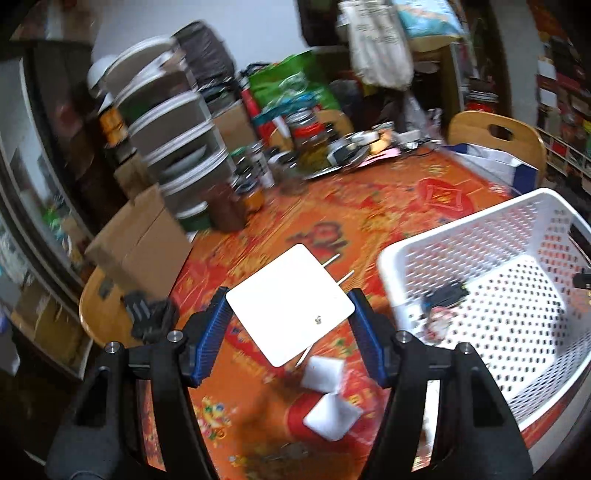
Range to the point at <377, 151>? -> Maybe 608mm.
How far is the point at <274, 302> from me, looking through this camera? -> Looks like 102mm.
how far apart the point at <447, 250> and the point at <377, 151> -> They're about 484mm apart.
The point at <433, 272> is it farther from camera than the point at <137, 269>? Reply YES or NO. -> NO.
